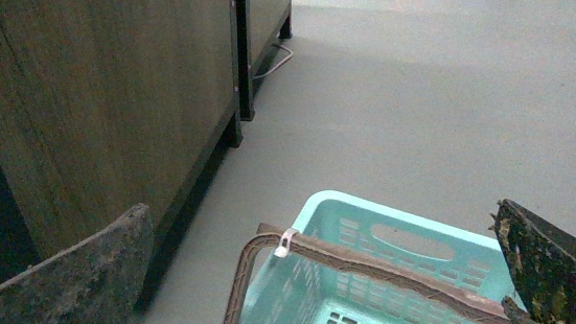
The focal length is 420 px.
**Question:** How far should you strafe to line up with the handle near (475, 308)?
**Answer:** right 5.4 inches

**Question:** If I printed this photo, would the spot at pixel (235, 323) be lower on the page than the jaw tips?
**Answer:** yes

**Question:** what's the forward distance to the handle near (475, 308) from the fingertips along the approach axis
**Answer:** about 4.7 inches

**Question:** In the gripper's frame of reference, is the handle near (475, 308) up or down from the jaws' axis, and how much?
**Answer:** down 7.8 inches

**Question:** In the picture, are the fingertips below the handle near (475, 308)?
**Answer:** no

